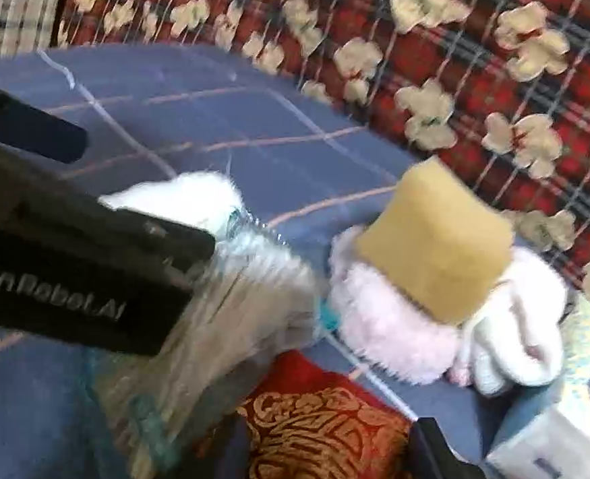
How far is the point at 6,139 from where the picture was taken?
0.13 metres

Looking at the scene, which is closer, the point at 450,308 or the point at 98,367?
the point at 98,367

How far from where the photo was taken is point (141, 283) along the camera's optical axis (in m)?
0.08

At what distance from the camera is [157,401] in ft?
0.35

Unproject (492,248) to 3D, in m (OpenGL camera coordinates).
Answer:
(0.077, -0.001, -0.151)

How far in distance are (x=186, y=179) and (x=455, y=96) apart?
28.8cm

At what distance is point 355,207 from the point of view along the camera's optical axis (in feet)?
0.92

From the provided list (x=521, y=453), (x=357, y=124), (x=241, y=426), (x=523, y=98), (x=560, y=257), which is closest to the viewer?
(x=241, y=426)

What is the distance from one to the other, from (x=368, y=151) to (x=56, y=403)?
1.089ft

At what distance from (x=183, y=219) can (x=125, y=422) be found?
87mm

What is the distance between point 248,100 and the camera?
15.10 inches

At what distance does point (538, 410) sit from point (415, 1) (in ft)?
1.23

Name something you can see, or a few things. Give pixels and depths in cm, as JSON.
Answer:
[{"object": "red pouch", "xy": [315, 463], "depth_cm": 9.7}, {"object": "sponge", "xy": [437, 248], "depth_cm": 15.3}]

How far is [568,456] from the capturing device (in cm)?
12.3

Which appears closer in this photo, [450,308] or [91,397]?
[91,397]

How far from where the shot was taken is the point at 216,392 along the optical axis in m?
0.12

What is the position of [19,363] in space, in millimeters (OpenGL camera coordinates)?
(-97, -38, -117)

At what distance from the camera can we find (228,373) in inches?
4.78
